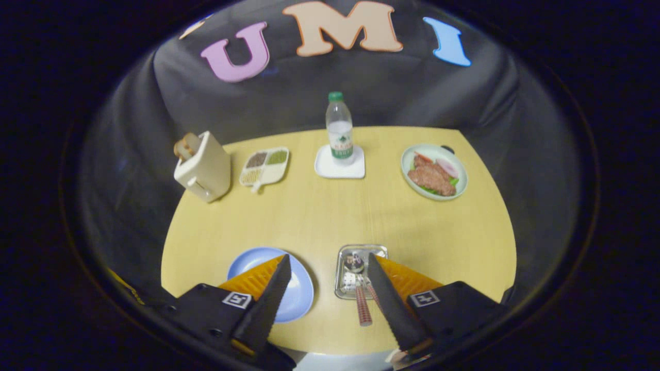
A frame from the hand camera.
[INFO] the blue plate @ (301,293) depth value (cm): 27.5
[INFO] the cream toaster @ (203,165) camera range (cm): 35.7
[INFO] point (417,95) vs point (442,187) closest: point (442,187)
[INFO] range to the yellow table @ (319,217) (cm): 38.8
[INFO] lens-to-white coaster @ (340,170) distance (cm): 45.9
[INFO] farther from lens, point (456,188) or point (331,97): point (456,188)
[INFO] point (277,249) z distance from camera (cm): 31.7
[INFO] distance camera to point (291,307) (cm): 25.6
